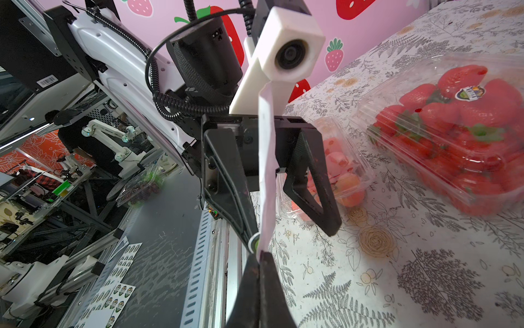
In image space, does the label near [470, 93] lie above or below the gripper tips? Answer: above
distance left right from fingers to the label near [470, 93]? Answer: right: 8.9 inches
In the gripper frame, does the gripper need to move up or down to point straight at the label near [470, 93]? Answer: up
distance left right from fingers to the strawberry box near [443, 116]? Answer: right: 8.7 inches
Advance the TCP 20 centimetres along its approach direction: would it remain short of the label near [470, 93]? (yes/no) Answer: no
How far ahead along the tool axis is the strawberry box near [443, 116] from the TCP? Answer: 6.3 inches
